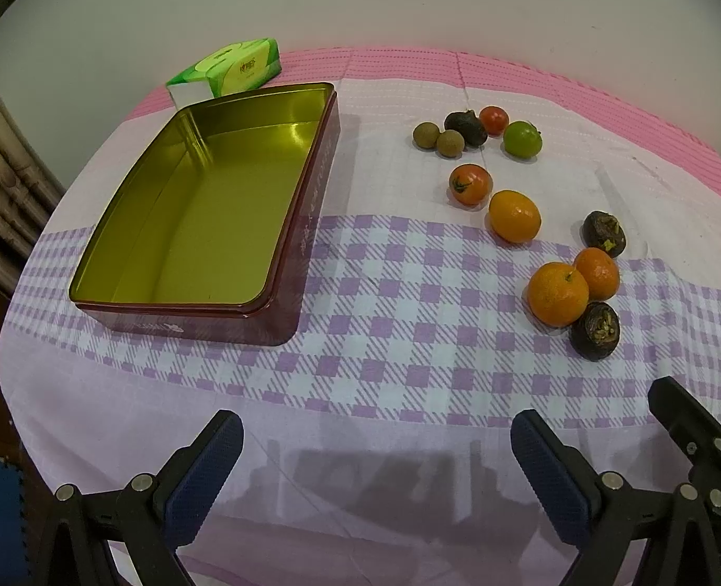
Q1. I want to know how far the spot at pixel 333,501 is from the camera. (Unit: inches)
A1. Its depth is about 5.6in.

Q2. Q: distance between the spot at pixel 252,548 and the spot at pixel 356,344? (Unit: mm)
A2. Looks like 137mm.

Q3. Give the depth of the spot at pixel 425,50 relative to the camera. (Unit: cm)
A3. I'd say 39.1cm.

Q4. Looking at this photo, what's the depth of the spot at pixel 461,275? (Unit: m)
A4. It's about 0.202m away.

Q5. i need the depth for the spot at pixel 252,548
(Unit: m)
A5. Maybe 0.130m.

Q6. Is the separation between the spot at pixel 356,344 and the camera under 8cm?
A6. No.

